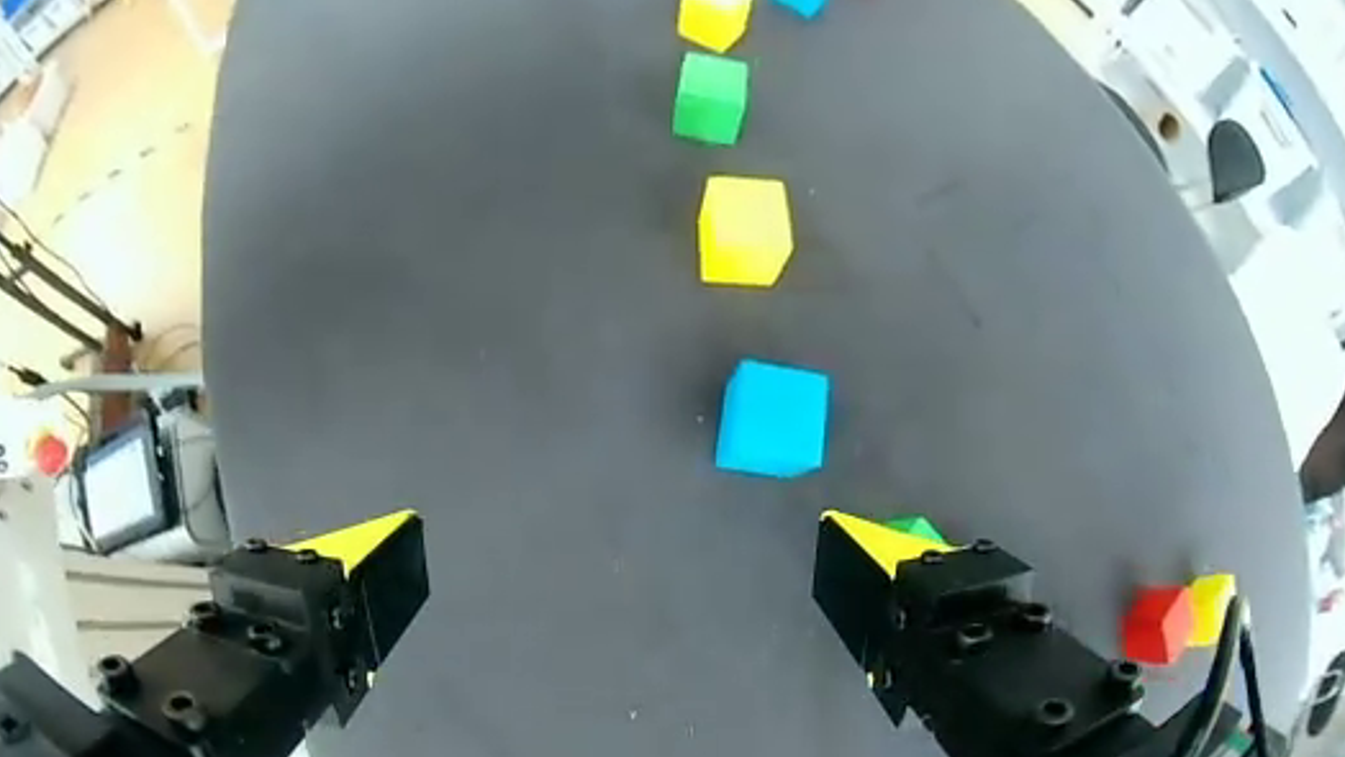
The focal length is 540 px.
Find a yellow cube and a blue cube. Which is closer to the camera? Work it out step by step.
Yellow cube: at (745, 239), depth ≈ 19.1 cm
Blue cube: at (773, 406), depth ≈ 16.6 cm
Compare the depths: 16.6 < 19.1
Answer: blue cube
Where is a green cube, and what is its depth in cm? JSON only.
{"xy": [712, 98], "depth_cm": 22.1}
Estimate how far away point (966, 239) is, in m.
0.236
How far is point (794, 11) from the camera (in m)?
0.301
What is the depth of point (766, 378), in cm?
16.9
